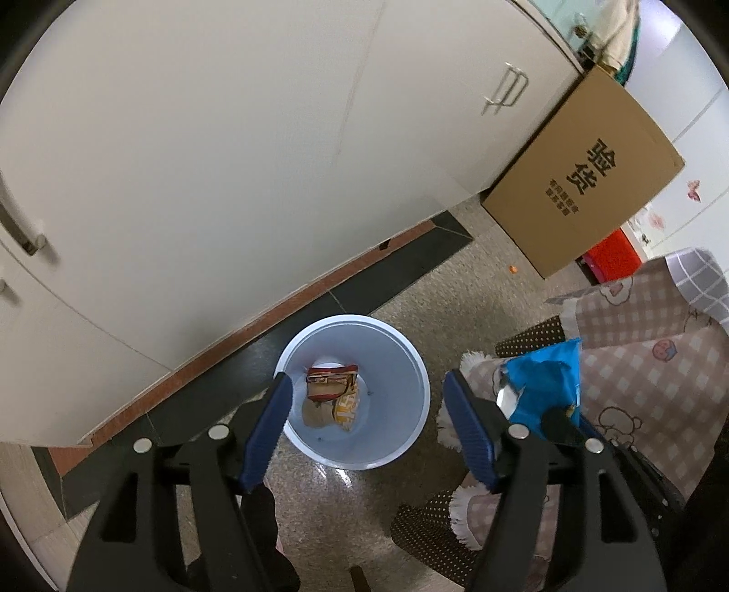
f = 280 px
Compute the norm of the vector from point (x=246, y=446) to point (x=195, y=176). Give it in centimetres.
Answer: Around 24.8 cm
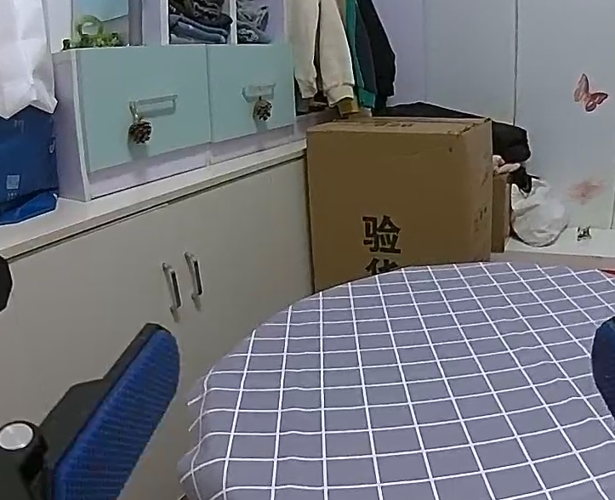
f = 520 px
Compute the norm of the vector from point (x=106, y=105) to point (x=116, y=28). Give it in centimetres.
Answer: Around 28.5 cm
